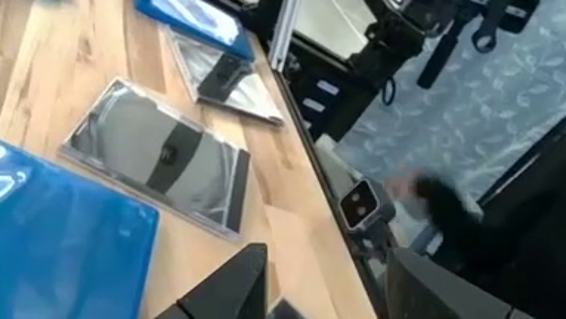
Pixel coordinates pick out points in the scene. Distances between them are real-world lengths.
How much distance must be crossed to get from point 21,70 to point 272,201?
0.231 m

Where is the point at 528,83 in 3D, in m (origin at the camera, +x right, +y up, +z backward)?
(1.127, 0.348, -2.186)

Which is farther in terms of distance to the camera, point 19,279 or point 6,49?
point 6,49

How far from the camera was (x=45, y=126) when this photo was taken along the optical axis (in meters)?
0.344

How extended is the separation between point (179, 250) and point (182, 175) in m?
0.082

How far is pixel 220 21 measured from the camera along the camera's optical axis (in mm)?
711

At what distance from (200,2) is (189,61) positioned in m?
0.196

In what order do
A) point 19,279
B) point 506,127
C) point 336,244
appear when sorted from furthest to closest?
1. point 506,127
2. point 336,244
3. point 19,279

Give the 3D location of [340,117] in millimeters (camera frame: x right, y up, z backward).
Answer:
(132, 95, -1098)

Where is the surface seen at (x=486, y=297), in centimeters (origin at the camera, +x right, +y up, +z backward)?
(3.4, -2.3, -7.8)

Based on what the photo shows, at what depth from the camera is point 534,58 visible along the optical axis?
7.106 feet

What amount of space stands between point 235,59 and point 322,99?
1.467 feet

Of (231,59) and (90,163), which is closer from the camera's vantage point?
(90,163)

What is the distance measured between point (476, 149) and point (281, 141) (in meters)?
2.026

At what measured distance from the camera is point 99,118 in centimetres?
38.3

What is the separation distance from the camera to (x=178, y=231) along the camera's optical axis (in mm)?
345

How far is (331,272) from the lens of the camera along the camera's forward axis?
41.9 centimetres

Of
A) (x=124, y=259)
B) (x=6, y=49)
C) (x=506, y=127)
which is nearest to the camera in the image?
(x=124, y=259)

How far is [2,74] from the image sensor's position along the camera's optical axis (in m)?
0.357

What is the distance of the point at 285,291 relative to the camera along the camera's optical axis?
1.191ft

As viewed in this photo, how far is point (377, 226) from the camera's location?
1.626ft

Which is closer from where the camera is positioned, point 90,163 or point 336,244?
point 90,163

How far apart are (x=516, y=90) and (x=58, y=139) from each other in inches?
89.59
